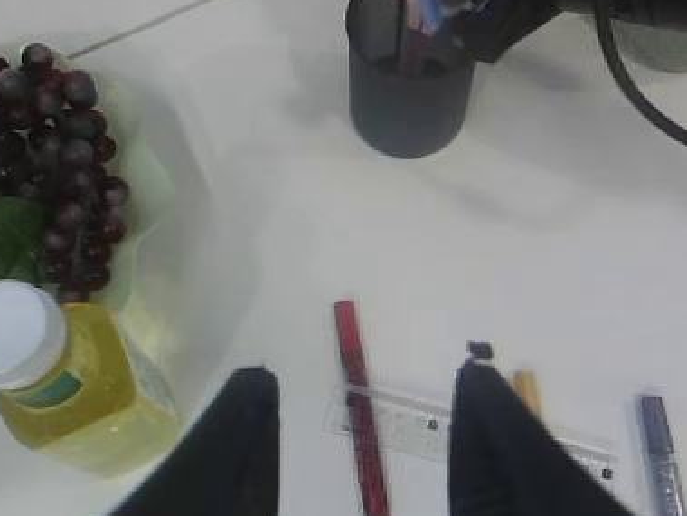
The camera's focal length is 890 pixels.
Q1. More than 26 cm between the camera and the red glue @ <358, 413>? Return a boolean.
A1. true

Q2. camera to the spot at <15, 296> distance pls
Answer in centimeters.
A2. 35.1 cm

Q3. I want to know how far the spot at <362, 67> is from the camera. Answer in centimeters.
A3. 51.5 cm

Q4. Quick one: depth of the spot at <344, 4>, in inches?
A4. 25.3 in

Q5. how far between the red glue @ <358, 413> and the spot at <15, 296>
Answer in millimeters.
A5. 239 mm

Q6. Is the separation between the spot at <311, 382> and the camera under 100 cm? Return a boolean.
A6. true

